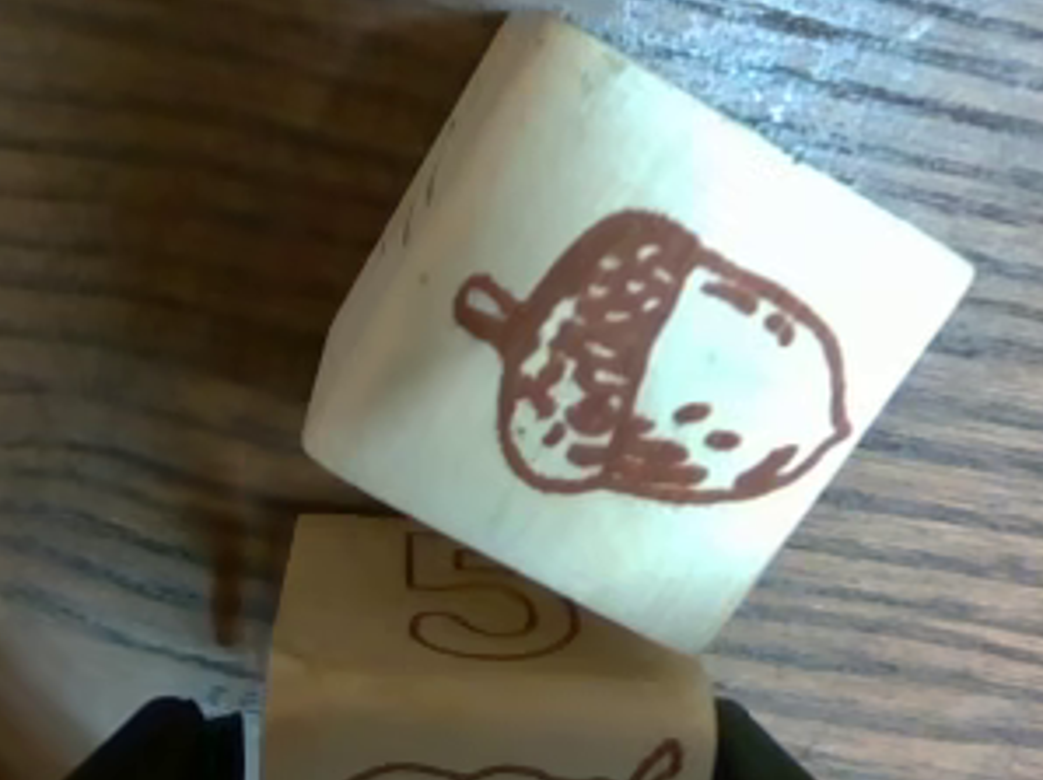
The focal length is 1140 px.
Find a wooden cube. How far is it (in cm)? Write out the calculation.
Pixel: (488, 764)
Endpoints: (264, 753), (712, 753)
Size in the image = 712 - 264 = 448 px
Actual size ≈ 3.1 cm
Distance from the camera = focal length × actual size / size in the image = 1140 × 3.1 / 448 = 7.9 cm
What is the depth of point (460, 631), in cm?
8.6
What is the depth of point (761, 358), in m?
0.068
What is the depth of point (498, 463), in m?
0.070
